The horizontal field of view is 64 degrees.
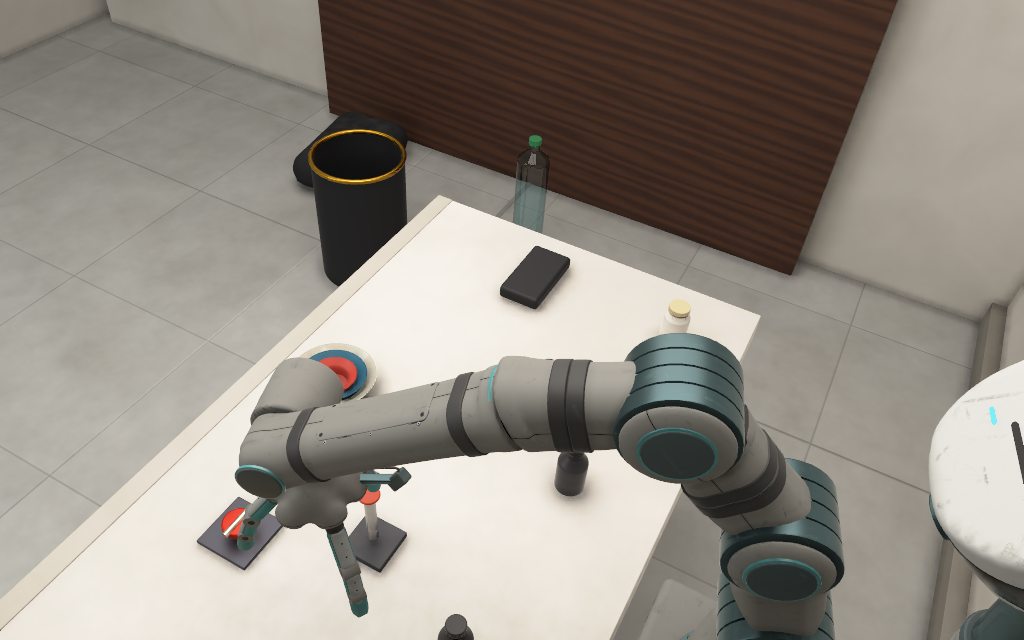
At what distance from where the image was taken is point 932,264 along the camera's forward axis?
9.394 ft

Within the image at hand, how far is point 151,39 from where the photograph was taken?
4084mm

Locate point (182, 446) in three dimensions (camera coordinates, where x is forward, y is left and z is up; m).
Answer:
(1.415, 0.567, -0.218)

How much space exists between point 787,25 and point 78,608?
2.37 meters

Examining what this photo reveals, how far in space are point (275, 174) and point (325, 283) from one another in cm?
71.4

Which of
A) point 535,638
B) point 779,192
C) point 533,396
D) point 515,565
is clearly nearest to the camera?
point 533,396

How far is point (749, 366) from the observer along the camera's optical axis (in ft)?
8.82

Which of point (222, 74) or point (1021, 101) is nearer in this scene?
point (1021, 101)

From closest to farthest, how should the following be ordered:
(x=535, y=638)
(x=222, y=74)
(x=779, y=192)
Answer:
(x=535, y=638)
(x=779, y=192)
(x=222, y=74)

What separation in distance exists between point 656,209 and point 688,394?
8.513 feet

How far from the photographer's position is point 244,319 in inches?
106.58

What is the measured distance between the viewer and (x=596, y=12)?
2783 mm

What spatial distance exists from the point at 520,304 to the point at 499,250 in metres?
0.18

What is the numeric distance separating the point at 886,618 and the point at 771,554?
1.63m

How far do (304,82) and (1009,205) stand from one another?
114.03 inches

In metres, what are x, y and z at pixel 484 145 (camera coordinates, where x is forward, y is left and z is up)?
(3.364, 0.112, 0.714)

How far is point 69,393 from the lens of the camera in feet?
8.01

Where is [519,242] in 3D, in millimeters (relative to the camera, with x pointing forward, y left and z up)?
(1880, -17, 177)

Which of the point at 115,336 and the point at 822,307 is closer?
the point at 115,336

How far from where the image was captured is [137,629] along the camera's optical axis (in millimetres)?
1183

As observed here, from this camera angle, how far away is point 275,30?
12.103 ft

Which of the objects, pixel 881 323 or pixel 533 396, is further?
pixel 881 323

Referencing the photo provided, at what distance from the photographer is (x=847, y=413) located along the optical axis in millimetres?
2564
